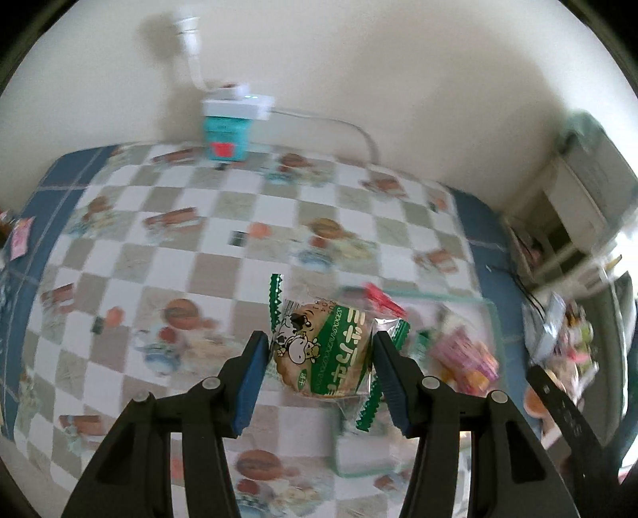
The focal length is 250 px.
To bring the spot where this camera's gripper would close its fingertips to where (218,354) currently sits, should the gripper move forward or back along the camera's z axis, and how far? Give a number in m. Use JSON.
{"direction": "forward", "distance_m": 0.122}

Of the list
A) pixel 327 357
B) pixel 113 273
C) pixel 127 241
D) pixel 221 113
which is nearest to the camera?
pixel 327 357

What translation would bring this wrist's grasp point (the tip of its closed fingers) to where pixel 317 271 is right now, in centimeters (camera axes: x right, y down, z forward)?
(0.0, -3.7, 20.2)

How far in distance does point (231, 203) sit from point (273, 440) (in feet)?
1.10

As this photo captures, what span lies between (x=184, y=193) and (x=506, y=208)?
808mm

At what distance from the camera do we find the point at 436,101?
1.122ft

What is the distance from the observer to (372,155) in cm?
47.4

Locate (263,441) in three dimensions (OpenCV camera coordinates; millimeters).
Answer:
(-59, 184, 217)

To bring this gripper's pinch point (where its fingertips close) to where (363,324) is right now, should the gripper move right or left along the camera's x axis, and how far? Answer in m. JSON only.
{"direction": "right", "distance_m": 0.023}

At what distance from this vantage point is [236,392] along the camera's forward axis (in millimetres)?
72

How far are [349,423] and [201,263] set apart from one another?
0.875 ft

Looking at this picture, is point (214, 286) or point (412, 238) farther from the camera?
point (412, 238)

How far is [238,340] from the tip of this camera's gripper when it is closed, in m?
0.17

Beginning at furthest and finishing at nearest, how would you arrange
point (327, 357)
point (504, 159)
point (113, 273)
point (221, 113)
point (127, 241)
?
1. point (504, 159)
2. point (221, 113)
3. point (127, 241)
4. point (113, 273)
5. point (327, 357)

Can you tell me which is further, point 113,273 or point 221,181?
point 221,181

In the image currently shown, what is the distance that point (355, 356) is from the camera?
111 mm

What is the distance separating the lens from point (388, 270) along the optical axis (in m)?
0.36

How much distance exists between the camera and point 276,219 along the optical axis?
1.178ft

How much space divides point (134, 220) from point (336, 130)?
40.2cm

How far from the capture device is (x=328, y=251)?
35.2cm

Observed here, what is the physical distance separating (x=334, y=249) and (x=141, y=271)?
0.28 meters

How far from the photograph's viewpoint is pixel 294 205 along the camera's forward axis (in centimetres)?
38.1

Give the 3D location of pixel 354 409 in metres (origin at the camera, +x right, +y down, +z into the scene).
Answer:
(0.039, 0.144, 0.228)

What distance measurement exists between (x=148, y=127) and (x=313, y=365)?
1.880 ft

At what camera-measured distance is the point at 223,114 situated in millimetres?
324

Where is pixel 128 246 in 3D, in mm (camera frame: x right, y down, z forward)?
(-281, -40, 282)
